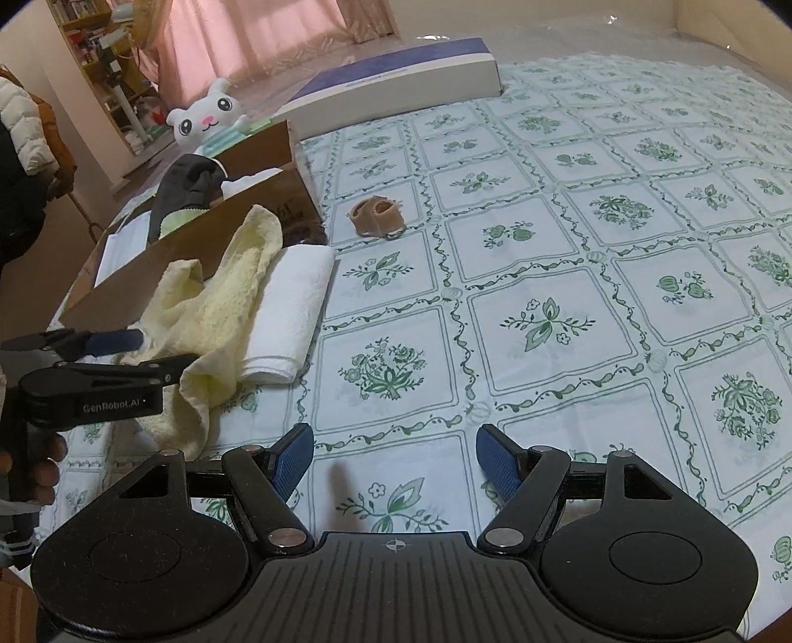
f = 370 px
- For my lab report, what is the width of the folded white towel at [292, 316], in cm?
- Roughly 4.6 centimetres
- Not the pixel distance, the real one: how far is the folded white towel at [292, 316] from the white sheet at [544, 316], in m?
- Roughly 0.157 metres
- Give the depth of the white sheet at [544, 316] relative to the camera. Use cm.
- Roughly 19.9 centimetres
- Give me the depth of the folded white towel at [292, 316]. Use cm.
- Roughly 23.7 centimetres
